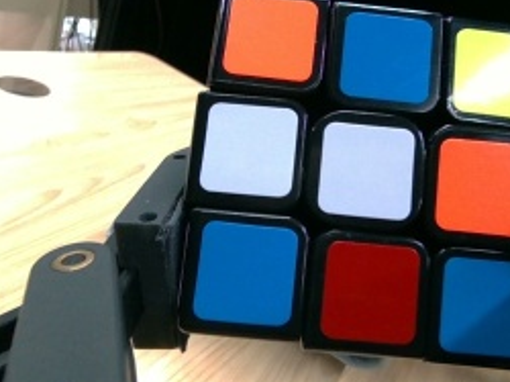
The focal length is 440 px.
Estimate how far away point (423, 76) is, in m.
0.082
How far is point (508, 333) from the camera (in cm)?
7.7
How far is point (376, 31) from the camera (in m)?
0.083
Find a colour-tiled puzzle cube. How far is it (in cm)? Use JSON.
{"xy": [370, 115], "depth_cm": 8.2}
